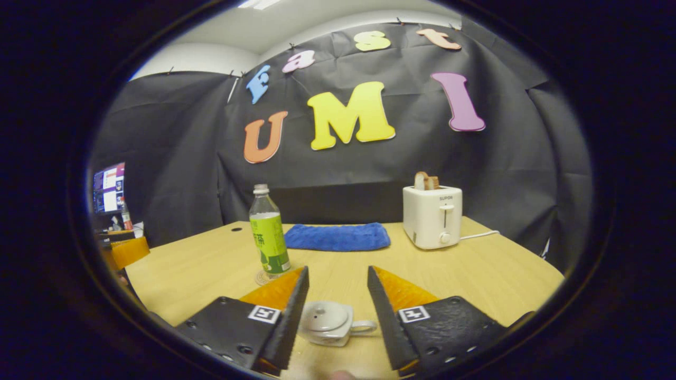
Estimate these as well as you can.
What's the depth to the surface at (434, 214)?
A: 21.1 in
B: 13.4 in
=> B
Depth of the surface at (349, 198) from the viewer?
A: 25.8 in
B: 13.9 in
=> A
How do the surface at (299, 116) and the surface at (331, 310) compare, which is closer to the camera?
A: the surface at (331, 310)
B: the surface at (299, 116)
=> A
If you measured from the camera, would the surface at (451, 157) or the surface at (346, 187) be closer?
A: the surface at (451, 157)
B: the surface at (346, 187)
=> A
